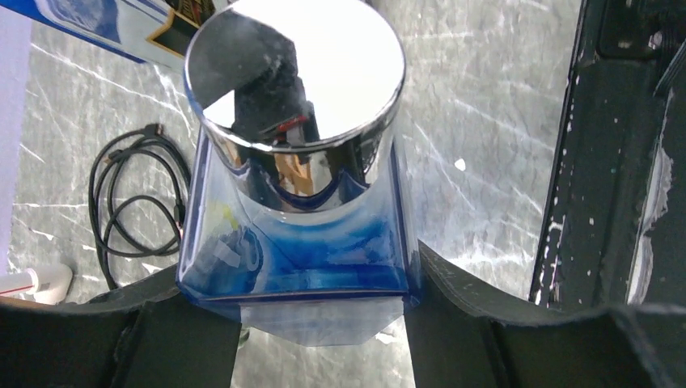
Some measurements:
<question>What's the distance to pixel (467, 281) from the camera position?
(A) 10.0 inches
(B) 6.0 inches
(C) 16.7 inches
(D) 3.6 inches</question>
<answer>(D)</answer>
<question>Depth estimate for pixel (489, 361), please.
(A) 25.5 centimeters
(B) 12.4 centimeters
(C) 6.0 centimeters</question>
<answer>(C)</answer>
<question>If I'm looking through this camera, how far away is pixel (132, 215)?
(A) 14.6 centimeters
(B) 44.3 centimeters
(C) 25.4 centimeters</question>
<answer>(B)</answer>
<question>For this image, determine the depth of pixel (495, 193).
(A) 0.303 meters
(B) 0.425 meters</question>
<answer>(A)</answer>
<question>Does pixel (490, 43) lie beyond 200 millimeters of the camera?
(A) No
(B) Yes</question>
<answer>(B)</answer>
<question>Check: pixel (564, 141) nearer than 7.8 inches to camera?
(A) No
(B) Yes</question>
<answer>(A)</answer>
